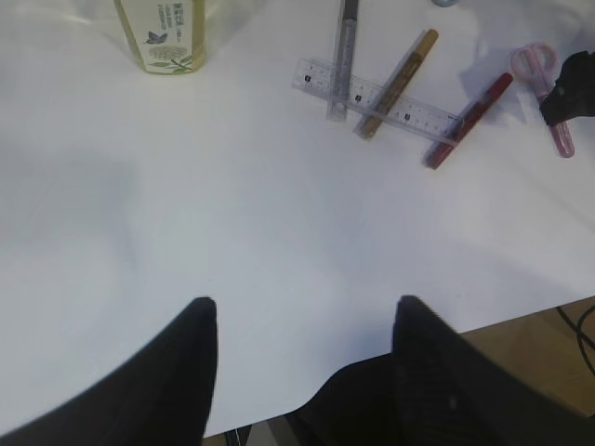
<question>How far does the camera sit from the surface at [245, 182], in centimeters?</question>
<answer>40.8 cm.</answer>
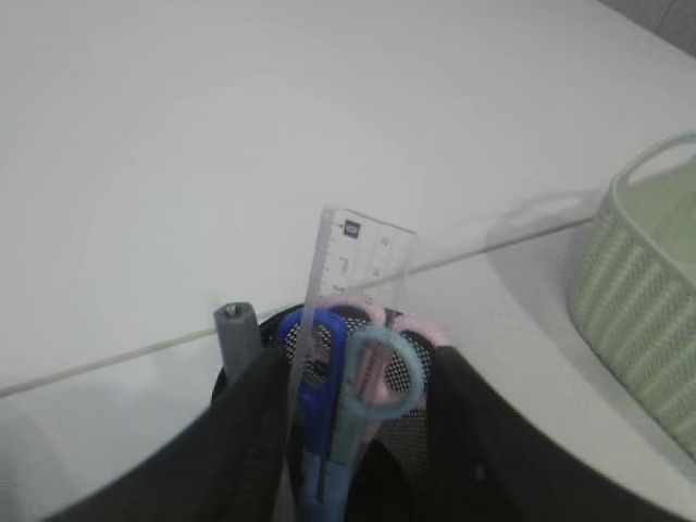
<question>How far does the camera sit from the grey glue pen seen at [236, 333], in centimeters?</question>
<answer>15.0 cm.</answer>
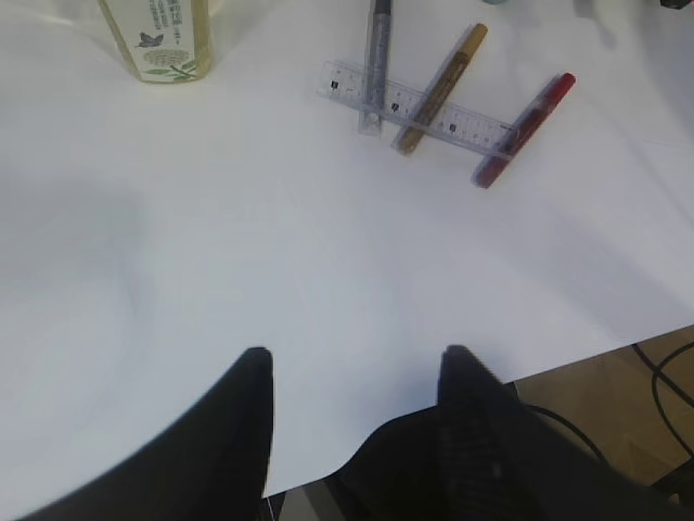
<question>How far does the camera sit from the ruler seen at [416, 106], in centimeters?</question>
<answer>42.8 cm.</answer>
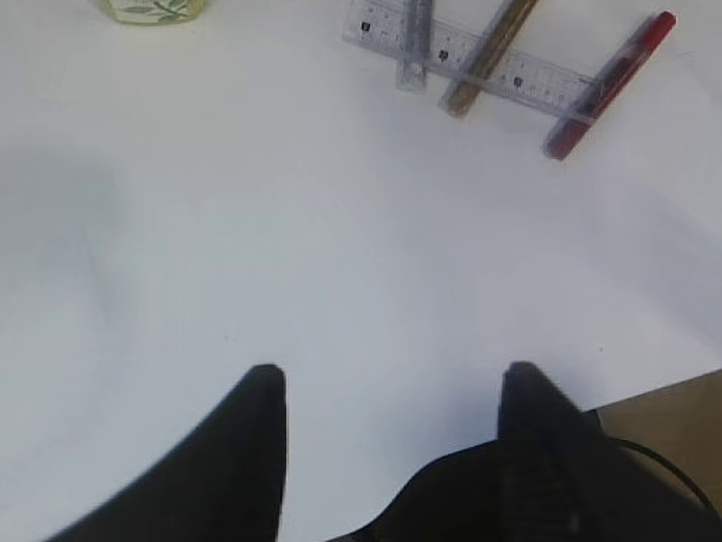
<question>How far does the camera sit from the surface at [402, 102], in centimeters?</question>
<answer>41.7 cm.</answer>
